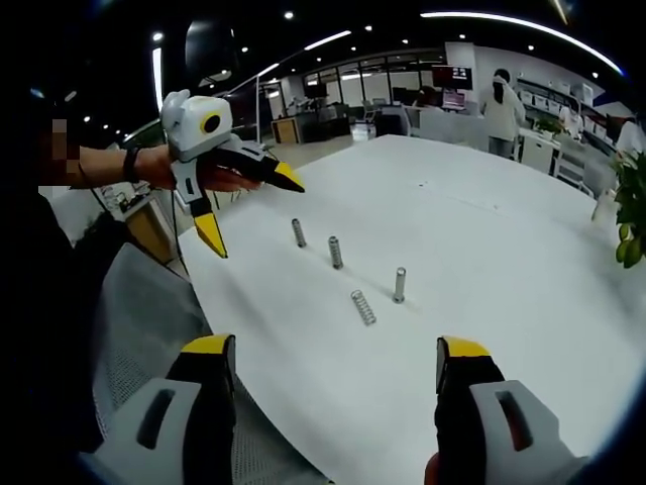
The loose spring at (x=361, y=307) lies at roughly 0.9ft from the camera.
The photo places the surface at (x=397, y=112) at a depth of 13.0ft.
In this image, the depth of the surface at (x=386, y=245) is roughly 1.2ft.
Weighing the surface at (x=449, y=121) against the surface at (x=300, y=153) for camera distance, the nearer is the surface at (x=449, y=121).
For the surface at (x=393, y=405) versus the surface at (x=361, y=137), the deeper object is the surface at (x=361, y=137).
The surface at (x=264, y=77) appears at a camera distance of 14.6ft.
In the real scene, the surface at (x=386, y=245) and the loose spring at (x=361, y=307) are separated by 0.5ft, point to point.
